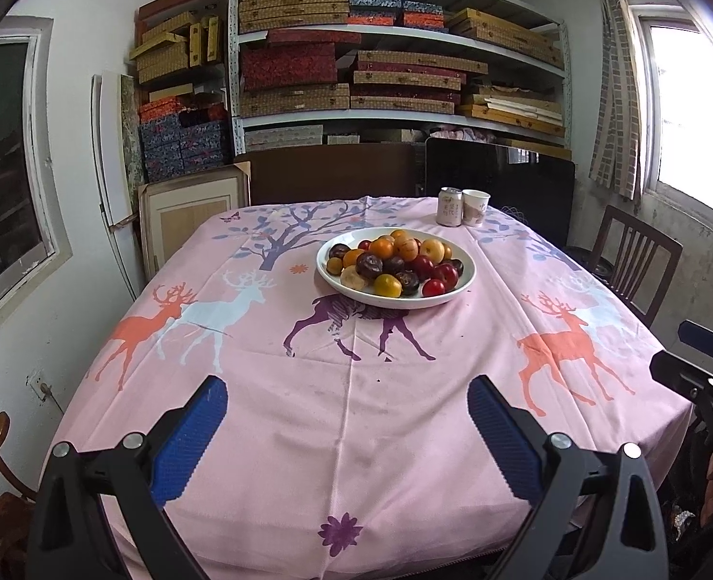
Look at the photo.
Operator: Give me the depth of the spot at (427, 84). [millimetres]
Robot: 1166 millimeters
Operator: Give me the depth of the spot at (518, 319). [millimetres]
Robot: 375 millimeters
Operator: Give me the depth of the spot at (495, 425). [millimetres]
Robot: 82 millimeters
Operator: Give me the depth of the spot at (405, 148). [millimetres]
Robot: 1343 millimeters
